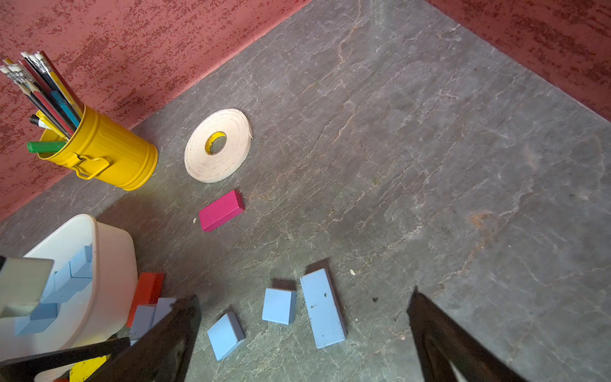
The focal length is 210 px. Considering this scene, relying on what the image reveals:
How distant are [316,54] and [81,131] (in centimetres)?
35.7

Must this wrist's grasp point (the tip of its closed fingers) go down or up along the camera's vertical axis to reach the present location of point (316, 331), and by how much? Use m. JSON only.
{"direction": "down", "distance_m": 0.077}

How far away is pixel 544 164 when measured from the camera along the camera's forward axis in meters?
0.202

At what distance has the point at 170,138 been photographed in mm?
404

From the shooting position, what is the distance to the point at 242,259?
0.880 ft

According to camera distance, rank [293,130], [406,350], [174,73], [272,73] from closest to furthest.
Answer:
[406,350] < [293,130] < [272,73] < [174,73]

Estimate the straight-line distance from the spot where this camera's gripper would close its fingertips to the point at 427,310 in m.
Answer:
0.050

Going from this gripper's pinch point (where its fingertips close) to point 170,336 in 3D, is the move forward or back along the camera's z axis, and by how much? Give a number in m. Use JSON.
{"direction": "back", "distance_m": 0.020}

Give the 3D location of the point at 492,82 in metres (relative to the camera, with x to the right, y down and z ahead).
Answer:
(0.218, -0.111, 0.244)

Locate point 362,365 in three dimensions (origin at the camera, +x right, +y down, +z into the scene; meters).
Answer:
(0.055, 0.150, 0.193)

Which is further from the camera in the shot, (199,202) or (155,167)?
(155,167)

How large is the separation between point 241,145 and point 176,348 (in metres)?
0.273

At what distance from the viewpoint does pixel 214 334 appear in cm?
23.2

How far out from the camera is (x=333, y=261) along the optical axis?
0.763ft

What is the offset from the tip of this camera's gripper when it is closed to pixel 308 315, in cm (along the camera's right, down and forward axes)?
(0.6, 7.3, 12.7)

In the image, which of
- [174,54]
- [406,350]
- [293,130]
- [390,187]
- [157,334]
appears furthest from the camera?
[174,54]

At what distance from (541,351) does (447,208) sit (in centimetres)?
11.5

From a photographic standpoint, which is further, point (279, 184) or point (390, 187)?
point (279, 184)

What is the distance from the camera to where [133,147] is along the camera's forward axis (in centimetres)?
35.4

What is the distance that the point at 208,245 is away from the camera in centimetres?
29.3

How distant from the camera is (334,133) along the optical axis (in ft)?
0.951

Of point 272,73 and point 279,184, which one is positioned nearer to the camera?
point 279,184

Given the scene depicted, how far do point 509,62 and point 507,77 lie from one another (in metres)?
0.021

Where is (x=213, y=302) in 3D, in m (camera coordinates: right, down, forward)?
(-0.107, 0.131, 0.261)

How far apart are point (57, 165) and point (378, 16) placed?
72.4 cm

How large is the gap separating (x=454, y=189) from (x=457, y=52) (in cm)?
17.5

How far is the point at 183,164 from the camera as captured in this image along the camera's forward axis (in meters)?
0.367
